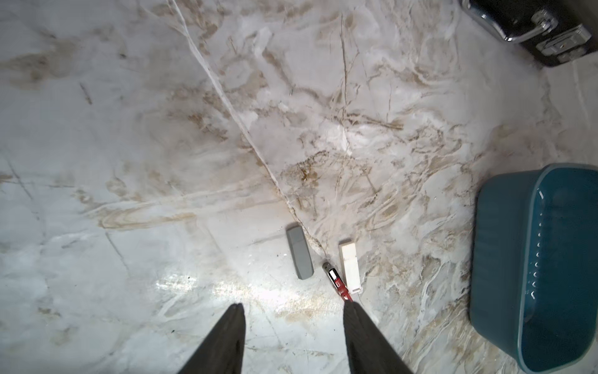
Operator: Distance of pixel (314, 303) relative to pixel (91, 344)?
Options: 209 millimeters | 109 millimeters
Robot: 209 millimeters
Operator: Please report the distance between the lens and pixel (314, 303).
Options: 122 millimeters | 171 millimeters | 240 millimeters | 87 millimeters
Robot: 240 millimeters
Operator: What's the 3D distance pixel (295, 205) to pixel (341, 211)?
Options: 121 millimeters | 55 millimeters
Robot: 55 millimeters
Operator: If I'm looking through this camera, how far away is pixel (295, 205)?
Options: 228 millimeters | 351 millimeters
Robot: 228 millimeters
Operator: I'd like the distance from the camera to pixel (372, 17).
Options: 810 millimeters | 240 millimeters | 1489 millimeters | 441 millimeters
Robot: 240 millimeters
Operator: Order pixel (210, 175) and pixel (341, 211) by distance to the camera: which is closest?
Options: pixel (341, 211) | pixel (210, 175)
Robot: pixel (210, 175)
Operator: Tell me the distance from the viewpoint to pixel (91, 344).
Options: 326 millimeters | 184 millimeters | 104 millimeters | 576 millimeters
Robot: 184 millimeters
